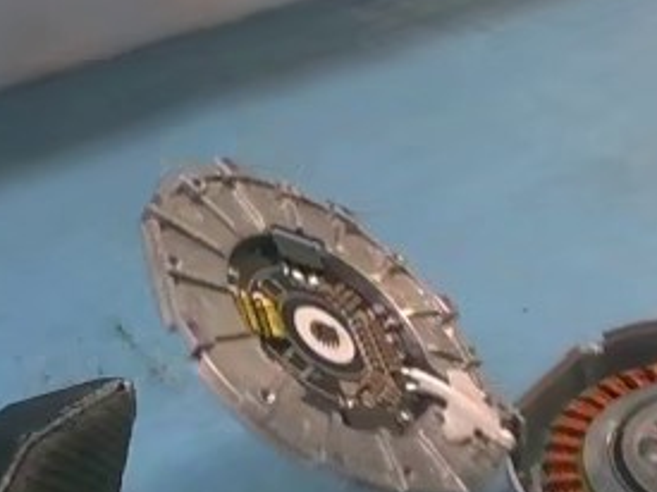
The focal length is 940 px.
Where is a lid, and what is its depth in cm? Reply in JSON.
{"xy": [342, 359], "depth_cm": 21.3}
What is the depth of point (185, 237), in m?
0.20
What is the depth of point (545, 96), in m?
0.48
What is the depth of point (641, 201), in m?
0.37
